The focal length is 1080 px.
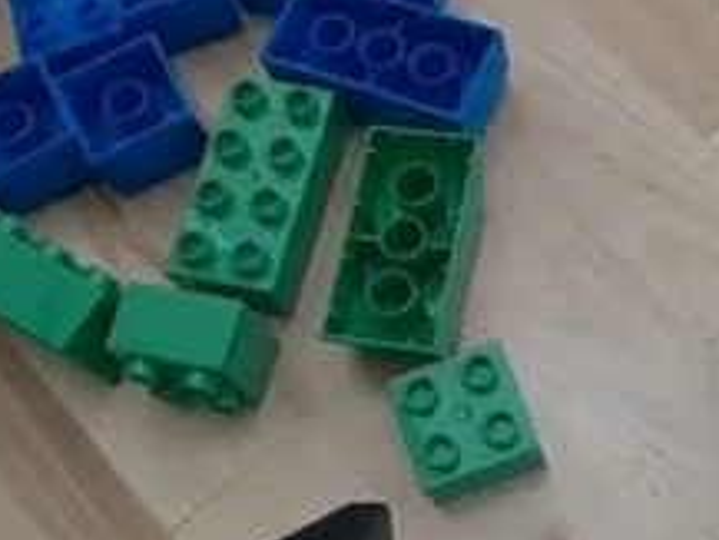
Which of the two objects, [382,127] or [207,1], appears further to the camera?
[207,1]

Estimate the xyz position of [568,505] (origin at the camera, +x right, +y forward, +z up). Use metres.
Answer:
(0.055, 0.275, -0.062)

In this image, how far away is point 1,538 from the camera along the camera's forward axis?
0.310 metres

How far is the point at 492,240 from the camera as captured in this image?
0.311 m

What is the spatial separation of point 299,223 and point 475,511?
95 mm

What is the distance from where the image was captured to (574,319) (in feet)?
0.968

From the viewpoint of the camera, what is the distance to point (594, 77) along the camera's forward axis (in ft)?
1.065

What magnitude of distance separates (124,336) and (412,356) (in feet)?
0.244

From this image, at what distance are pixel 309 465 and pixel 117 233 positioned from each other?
9.5cm

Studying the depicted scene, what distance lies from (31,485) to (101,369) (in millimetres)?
37

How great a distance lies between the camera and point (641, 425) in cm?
27.8

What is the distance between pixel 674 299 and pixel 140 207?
16.1 centimetres

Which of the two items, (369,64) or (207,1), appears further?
(207,1)

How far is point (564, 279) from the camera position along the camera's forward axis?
30.0 cm

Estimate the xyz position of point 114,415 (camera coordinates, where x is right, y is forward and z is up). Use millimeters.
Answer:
(-66, 317, -41)

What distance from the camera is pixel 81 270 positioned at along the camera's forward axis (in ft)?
1.011

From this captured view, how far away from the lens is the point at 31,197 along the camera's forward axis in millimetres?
343

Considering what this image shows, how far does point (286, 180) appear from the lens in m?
0.315

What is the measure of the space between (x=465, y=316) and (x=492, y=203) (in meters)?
0.036

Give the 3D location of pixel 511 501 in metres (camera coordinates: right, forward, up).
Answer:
(0.040, 0.279, -0.061)
